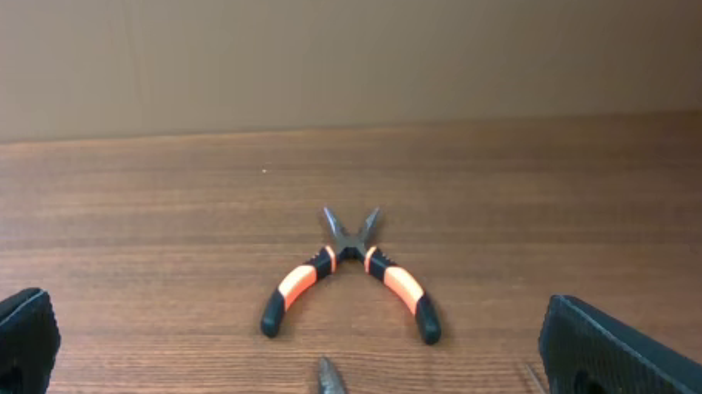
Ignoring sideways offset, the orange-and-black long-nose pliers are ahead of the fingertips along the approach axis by twenty-five centimetres.
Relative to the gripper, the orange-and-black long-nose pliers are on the right.
